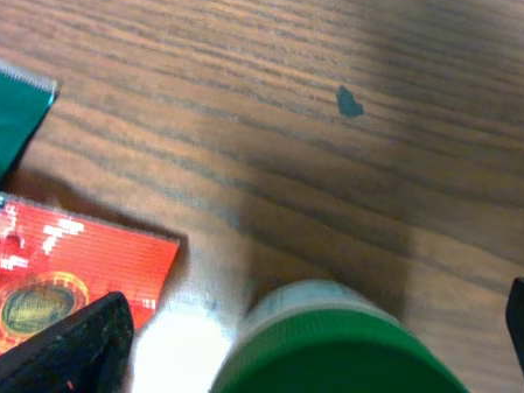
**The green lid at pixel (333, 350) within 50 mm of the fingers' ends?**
yes

